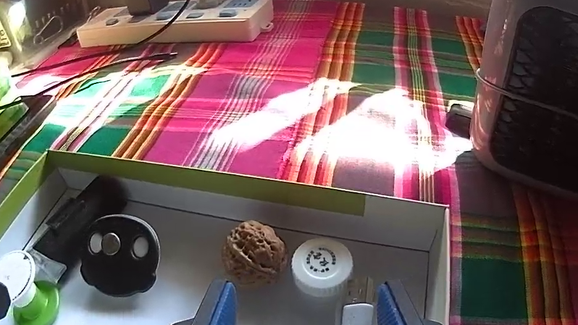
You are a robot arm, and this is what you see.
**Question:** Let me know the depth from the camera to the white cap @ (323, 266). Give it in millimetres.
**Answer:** approx. 161 mm

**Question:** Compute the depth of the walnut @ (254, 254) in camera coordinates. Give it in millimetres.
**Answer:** approx. 160 mm

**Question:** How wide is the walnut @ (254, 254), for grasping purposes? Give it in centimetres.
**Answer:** approx. 2.9 cm

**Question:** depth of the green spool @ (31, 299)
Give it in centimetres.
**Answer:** approx. 15.1 cm

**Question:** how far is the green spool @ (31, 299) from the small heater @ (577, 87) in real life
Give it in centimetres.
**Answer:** approx. 29.5 cm

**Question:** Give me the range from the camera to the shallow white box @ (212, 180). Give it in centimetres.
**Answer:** approx. 18.5 cm

